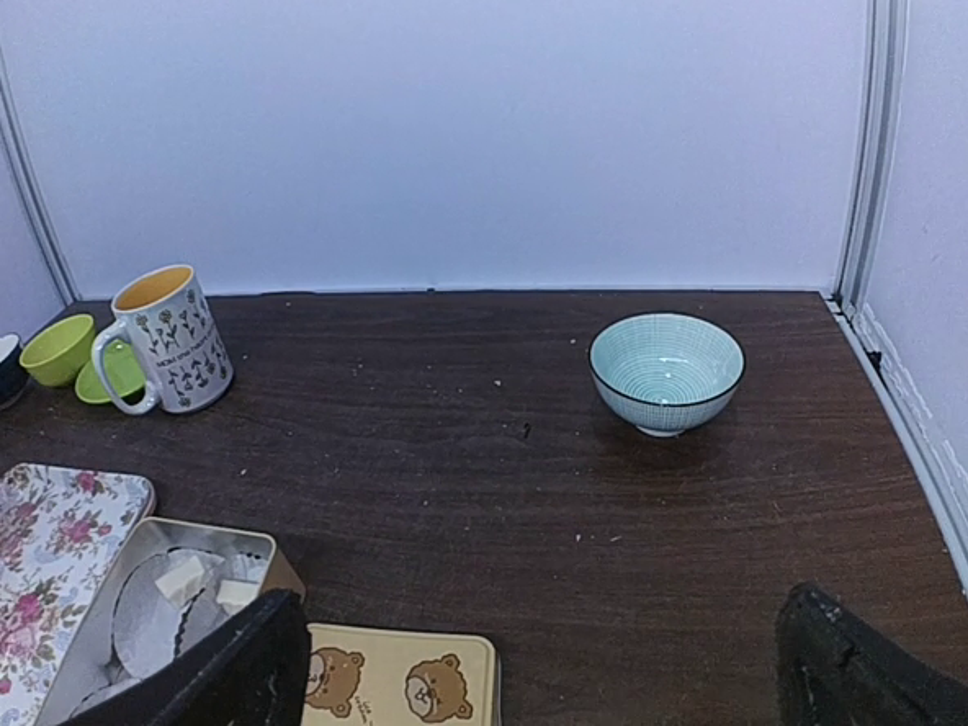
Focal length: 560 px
In the camera's view, would moving the gripper a little to the right bring it sideways nearer to the mug?
No.
If this photo were rotated 180 degrees, would the pale blue bowl at pixel (666, 370) end up left of centre?
Yes.
